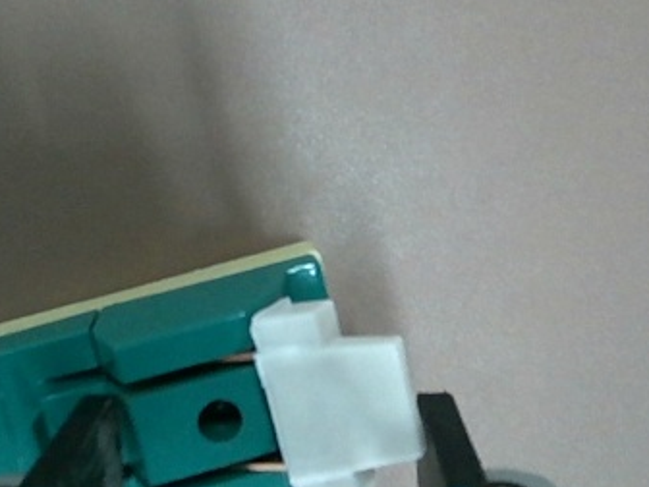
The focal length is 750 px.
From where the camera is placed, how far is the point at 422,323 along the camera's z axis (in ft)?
0.674

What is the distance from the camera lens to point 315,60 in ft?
0.627

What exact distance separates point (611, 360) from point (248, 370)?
115 mm

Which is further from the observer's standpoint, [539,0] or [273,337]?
[539,0]

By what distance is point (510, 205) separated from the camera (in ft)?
0.671

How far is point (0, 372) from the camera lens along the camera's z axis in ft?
0.530

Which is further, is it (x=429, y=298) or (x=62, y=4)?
(x=429, y=298)

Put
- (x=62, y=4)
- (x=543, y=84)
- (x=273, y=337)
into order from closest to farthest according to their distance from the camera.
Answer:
(x=273, y=337) < (x=62, y=4) < (x=543, y=84)

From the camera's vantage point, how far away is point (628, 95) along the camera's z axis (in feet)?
0.673

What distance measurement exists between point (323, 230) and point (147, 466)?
0.075 metres

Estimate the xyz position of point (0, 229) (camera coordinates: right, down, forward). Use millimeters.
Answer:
(-81, -4, 186)

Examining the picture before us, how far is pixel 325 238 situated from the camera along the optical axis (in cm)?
19.8

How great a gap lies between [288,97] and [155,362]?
0.078 m

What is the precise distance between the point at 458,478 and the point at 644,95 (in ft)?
0.426

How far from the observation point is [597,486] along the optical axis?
0.220 m

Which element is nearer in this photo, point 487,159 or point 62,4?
point 62,4

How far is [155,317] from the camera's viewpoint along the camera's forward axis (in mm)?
160

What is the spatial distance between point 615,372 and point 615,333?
0.011 metres

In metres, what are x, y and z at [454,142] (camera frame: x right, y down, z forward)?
(0.035, -0.027, 0.200)

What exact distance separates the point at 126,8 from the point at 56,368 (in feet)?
0.290

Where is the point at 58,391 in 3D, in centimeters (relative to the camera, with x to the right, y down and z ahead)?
(-5.7, 3.2, 16.3)

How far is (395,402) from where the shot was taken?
0.142 m

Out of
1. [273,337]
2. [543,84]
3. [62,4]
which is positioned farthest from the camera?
[543,84]
